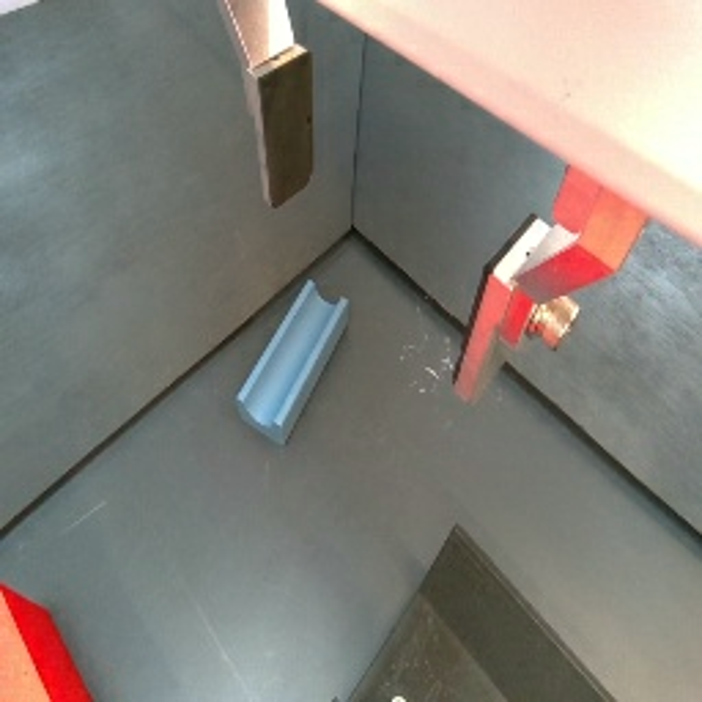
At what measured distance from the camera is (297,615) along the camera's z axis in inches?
10.26

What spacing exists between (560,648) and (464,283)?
8.11 inches

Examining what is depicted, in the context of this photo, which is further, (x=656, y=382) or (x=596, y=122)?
(x=656, y=382)

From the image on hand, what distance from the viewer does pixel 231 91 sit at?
0.341m

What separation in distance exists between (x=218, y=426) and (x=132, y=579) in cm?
9.3

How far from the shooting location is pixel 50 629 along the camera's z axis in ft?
0.810

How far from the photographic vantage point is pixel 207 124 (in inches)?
13.08

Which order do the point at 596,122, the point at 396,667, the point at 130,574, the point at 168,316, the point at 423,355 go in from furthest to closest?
1. the point at 423,355
2. the point at 168,316
3. the point at 130,574
4. the point at 396,667
5. the point at 596,122

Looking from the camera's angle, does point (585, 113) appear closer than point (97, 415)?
Yes

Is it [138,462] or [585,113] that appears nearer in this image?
[585,113]

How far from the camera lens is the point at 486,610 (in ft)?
0.783

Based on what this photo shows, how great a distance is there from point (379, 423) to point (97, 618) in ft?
0.672

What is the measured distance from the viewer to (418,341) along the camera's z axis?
1.172ft

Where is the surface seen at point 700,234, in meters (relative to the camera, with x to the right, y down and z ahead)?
(0.051, -0.013, 0.060)

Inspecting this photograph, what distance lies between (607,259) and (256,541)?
0.809ft

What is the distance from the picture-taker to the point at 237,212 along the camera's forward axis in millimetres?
348

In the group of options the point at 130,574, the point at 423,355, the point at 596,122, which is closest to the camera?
the point at 596,122

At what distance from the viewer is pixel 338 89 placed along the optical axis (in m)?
0.391

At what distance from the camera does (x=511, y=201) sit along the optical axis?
0.335m

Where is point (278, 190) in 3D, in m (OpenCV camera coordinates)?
(-0.025, -0.048, 0.169)

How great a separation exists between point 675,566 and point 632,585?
0.033 meters

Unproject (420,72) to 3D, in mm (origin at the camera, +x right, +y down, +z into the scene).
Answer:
(68, -183, 370)

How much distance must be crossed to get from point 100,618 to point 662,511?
0.370 metres
